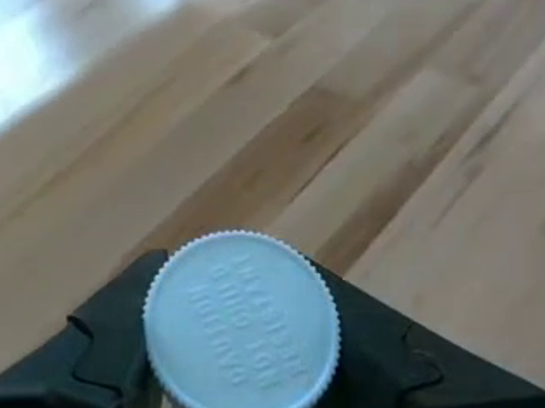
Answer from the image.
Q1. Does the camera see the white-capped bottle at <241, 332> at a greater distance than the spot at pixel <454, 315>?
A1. no

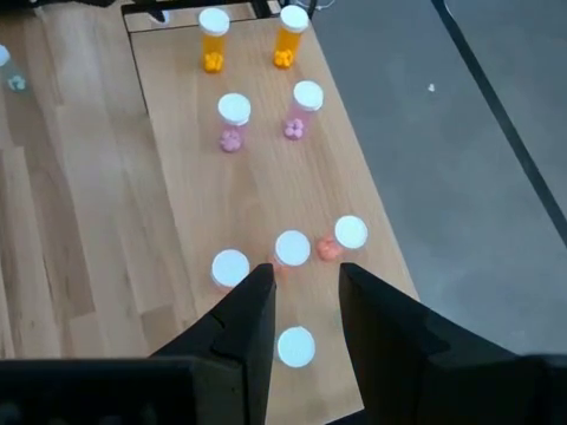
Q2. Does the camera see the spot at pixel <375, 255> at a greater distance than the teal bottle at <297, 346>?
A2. yes

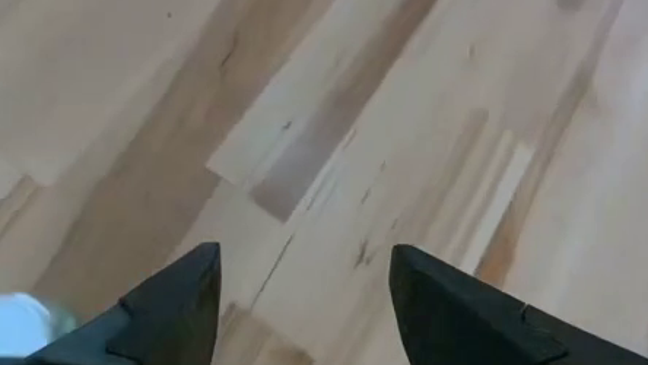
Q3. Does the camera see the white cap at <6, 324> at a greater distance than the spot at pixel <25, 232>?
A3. no

